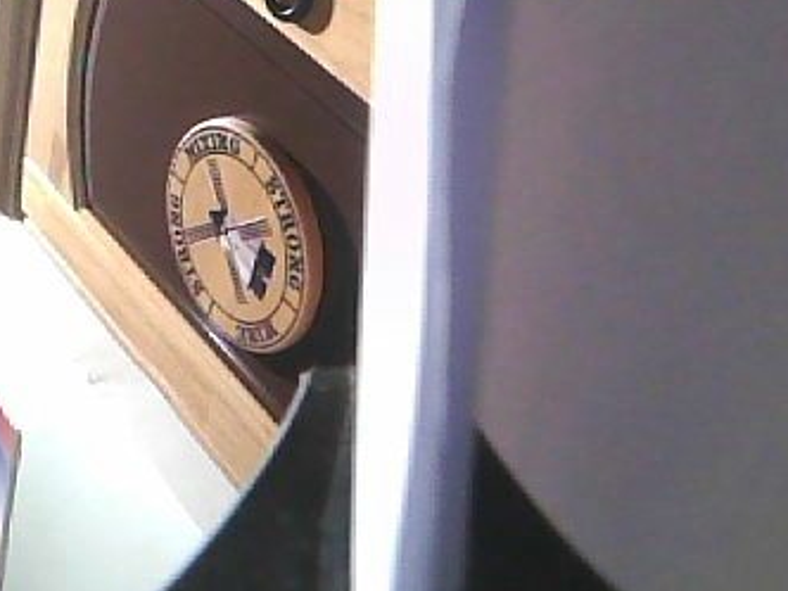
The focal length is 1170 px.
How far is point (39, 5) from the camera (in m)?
1.14
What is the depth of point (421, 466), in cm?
9.4
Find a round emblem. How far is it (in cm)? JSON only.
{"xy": [245, 240], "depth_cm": 89.9}
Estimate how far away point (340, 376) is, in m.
0.11
